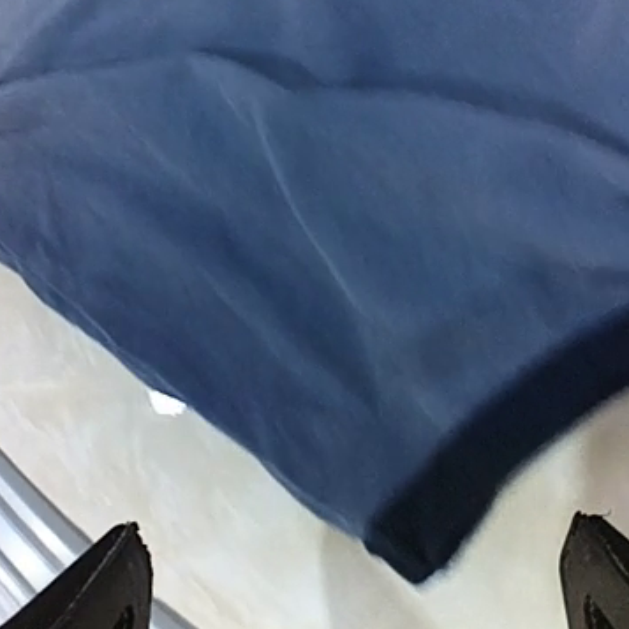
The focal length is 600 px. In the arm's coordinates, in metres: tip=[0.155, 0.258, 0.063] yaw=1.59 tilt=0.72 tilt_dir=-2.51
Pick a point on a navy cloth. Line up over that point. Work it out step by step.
Navy cloth: pixel (404, 138)
Where the gripper would land: (453, 486)
Offset right in the image ≈ -0.008 m
Offset up in the image ≈ 0.088 m
Image right, in the arm's axes = (cos(yaw), sin(yaw)) = (cos(1.59), sin(1.59)) = (-0.019, 1.000)
Image up, in the arm's axes = (-sin(yaw), cos(yaw)) = (-1.000, -0.019)
Move = offset right * image right + offset up * image up = -0.008 * (-0.019, 1.000) + 0.088 * (-1.000, -0.019) = (-0.088, -0.010) m
Goal = tip + move = (0.155, 0.258) + (-0.088, -0.010) = (0.067, 0.248) m
Distance to move = sqrt((-0.088)^2 + (-0.010)^2) = 0.089 m
Lined up to begin with (within 0.02 m)? 0.089 >= 0.02, so no
